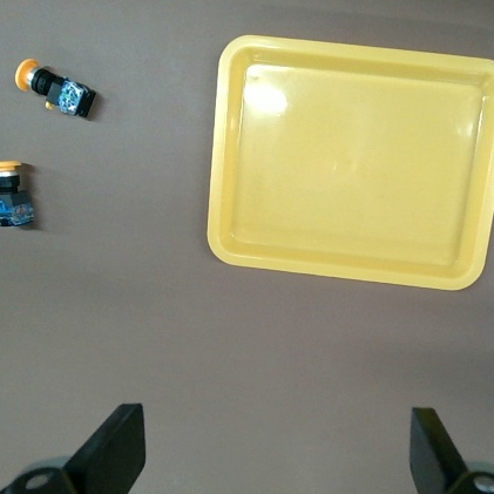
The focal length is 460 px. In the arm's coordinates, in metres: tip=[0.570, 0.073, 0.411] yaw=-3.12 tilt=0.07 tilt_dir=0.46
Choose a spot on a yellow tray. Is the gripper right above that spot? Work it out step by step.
Yellow tray: at (357, 155)
Going straight down, the gripper lands at: (321, 250)
Error right in the picture: about 0.045 m
Error up in the picture: about 0.117 m
Picture right, in the arm's axes = (cos(yaw), sin(yaw)) = (cos(-3.12), sin(-3.12)) = (-1.000, -0.022)
Picture up, in the arm's axes = (-sin(yaw), cos(yaw)) = (0.022, -1.000)
Move = error right * picture right + error up * picture up = 0.045 * (-1.000, -0.022) + 0.117 * (0.022, -1.000) = (-0.042, -0.118) m
Goal = tip + move = (0.570, 0.073) + (-0.042, -0.118) = (0.528, -0.045) m
Length of the move = sqrt((-0.042)^2 + (-0.118)^2) = 0.125 m
Lined up (within 0.02 m)? 0.125 >= 0.02, so no
